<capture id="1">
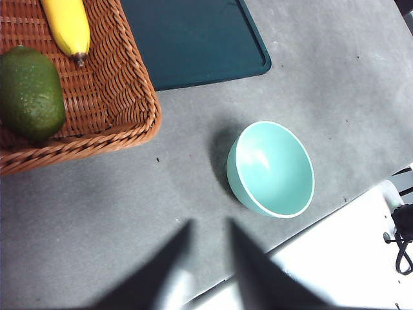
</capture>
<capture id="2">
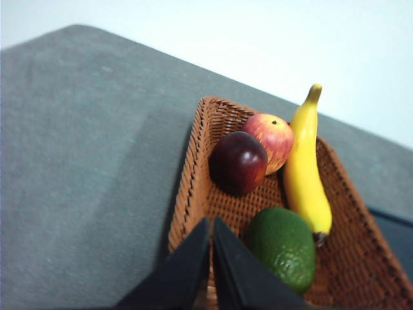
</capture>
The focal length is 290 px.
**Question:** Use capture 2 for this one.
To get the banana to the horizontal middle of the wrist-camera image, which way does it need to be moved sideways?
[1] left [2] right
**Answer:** [1] left

